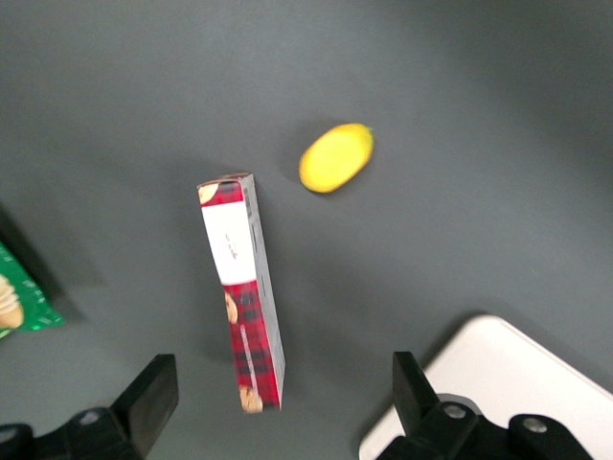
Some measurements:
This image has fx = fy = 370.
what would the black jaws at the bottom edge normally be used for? They're gripper fingers, used for grasping and holding objects.
For the point at 67,440 and the point at 144,23, whose distance to the camera is larger? the point at 144,23
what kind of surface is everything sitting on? A plain, smooth-looking dark grey surface.
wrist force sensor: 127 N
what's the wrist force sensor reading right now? 127 N
Estimate depth: the box at 242,288. 0.361 m
How far away does the point at 77,42 sit from the point where this was shot? 0.386 m
Depth of the point at 250,70 from the viewer? 0.391 m
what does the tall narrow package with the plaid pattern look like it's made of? It looks like thin printed cardboard.
